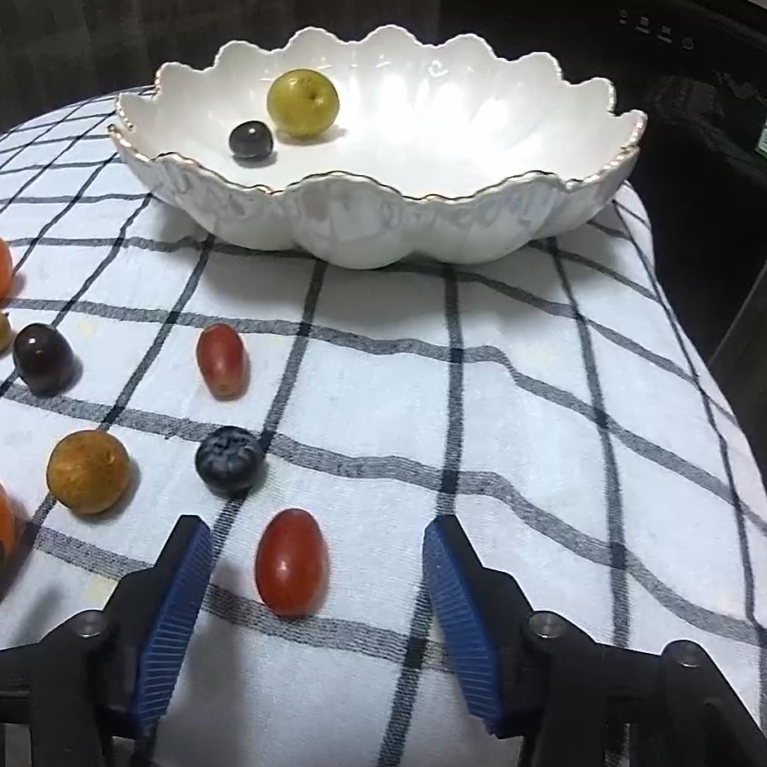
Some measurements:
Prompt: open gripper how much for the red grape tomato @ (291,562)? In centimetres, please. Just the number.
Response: 2

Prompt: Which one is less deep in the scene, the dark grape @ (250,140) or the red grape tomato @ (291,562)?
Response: red grape tomato

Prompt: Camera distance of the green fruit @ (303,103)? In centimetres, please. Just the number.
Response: 29

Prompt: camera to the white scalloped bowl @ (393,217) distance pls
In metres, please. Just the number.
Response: 0.16

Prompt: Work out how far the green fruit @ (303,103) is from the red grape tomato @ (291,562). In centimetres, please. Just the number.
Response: 28

